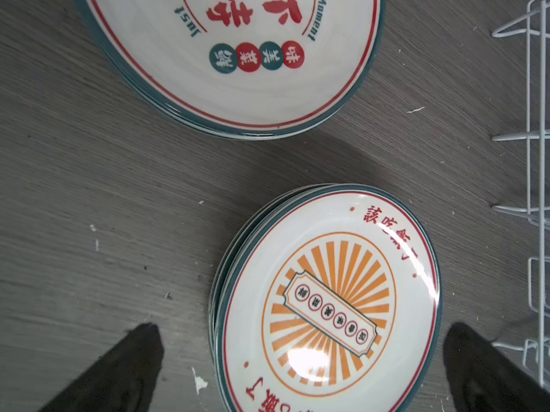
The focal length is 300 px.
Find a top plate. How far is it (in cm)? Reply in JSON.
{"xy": [233, 16], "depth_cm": 19.1}
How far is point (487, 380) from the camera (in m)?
0.075
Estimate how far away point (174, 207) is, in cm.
21.0
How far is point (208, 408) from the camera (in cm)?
22.1
